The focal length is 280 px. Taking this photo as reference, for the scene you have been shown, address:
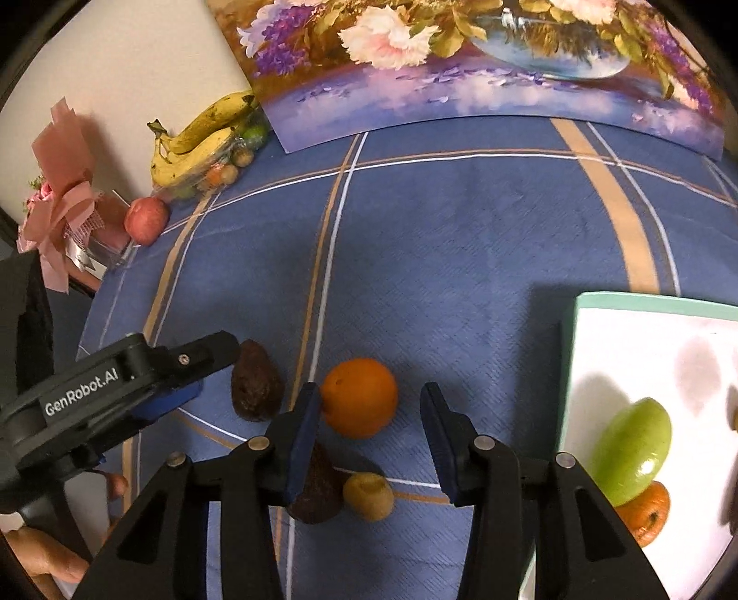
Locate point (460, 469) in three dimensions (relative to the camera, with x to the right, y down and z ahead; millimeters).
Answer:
(26, 42, 67)

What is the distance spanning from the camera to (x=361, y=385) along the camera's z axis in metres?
0.12

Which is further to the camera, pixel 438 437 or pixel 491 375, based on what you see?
pixel 491 375

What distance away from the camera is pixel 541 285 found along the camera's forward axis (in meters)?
0.13

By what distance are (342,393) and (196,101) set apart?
45.2 centimetres

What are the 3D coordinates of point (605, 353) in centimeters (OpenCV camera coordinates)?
(12.4, 1.9, 10.8)

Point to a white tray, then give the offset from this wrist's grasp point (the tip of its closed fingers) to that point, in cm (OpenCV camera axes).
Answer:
(599, 341), offset (12.0, -2.3, -1.8)

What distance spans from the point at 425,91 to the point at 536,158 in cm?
12.3

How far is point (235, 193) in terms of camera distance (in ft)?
0.95

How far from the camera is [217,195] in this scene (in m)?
0.31

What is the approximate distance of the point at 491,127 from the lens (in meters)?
0.20

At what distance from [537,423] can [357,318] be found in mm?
115

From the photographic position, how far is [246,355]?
0.539 ft

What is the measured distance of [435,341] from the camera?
14.5 cm

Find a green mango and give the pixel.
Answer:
[632,450]

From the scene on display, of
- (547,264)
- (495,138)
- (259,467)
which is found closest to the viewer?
(259,467)

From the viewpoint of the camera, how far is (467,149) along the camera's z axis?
0.628 feet

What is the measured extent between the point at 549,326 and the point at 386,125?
24.1cm

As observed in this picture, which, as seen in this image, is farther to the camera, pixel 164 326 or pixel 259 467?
pixel 164 326

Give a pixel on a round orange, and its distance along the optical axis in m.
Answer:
[360,396], 0.120 m
